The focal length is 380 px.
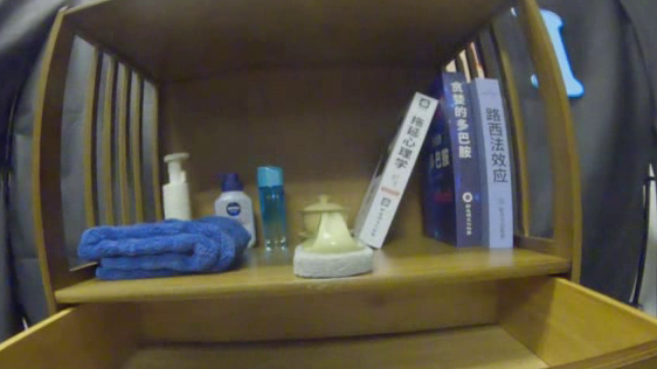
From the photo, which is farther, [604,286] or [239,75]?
[604,286]

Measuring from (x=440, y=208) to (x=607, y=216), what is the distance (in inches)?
22.77

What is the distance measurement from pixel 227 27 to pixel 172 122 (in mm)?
262

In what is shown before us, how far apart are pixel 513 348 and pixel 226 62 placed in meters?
0.664

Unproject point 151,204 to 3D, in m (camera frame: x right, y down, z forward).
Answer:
(-0.290, 0.026, 0.586)

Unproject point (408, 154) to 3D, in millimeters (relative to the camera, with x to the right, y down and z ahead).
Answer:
(106, -49, 507)

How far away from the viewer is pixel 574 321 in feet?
0.923

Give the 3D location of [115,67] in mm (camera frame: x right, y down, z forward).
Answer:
(-308, -221, 486)

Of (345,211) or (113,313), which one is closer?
(113,313)

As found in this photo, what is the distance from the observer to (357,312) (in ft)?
1.407

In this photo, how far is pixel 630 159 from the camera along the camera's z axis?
793 mm

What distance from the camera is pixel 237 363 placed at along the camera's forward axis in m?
0.371

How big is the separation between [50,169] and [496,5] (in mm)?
581

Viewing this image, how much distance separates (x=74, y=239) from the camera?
671 mm

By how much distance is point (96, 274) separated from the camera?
1.190 ft

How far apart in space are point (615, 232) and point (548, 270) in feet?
2.277

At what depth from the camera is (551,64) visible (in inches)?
13.81

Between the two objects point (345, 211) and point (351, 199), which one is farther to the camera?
point (351, 199)

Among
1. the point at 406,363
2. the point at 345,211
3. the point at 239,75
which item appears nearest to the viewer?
the point at 406,363

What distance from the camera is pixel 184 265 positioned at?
0.361 m

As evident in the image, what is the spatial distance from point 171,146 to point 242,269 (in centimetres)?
39.7

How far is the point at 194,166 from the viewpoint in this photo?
0.676m

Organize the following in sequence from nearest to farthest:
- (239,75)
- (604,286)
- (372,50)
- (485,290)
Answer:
(485,290)
(372,50)
(239,75)
(604,286)
